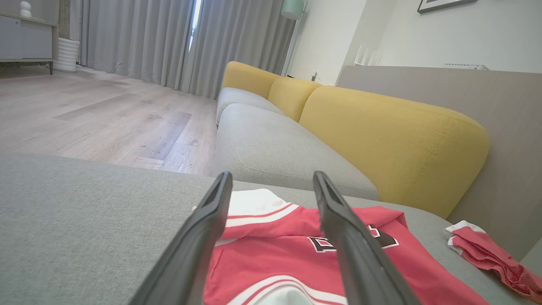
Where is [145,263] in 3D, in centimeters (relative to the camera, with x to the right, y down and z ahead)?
(-11.8, 9.7, 19.2)

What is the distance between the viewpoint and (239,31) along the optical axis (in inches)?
124.54

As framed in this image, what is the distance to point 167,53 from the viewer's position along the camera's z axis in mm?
3079

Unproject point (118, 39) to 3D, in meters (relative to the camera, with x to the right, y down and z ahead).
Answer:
(-2.190, -1.758, 2.881)

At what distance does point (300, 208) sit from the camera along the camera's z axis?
31.2 cm

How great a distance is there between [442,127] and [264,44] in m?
3.25

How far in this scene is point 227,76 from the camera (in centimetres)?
266.0

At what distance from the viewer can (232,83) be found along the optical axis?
8.749ft

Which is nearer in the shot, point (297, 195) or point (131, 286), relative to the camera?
point (131, 286)

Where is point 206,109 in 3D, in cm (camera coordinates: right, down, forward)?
(-79.7, -64.3, 258.2)

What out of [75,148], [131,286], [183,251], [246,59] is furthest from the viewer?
[246,59]

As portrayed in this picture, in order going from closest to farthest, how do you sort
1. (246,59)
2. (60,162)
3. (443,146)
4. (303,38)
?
(60,162), (443,146), (303,38), (246,59)

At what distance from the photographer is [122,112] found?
5.358 feet

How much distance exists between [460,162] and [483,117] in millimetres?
271

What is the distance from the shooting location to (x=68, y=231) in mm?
199

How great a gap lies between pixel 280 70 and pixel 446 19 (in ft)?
8.37

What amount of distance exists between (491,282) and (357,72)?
5.198 ft

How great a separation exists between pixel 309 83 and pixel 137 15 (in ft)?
9.26

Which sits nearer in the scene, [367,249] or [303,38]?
[367,249]

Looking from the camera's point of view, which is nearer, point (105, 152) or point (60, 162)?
point (60, 162)

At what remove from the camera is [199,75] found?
3.29 m

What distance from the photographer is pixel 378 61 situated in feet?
5.77

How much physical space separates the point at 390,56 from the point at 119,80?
3200mm
